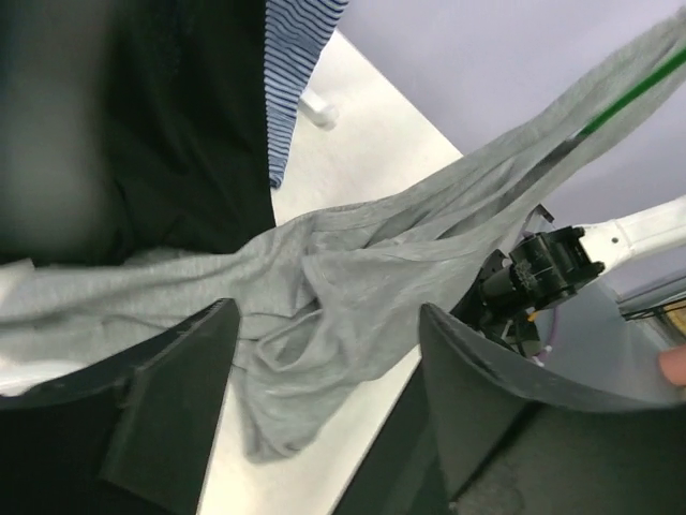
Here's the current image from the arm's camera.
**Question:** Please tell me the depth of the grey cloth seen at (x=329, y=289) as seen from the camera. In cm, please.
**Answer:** 42.5cm

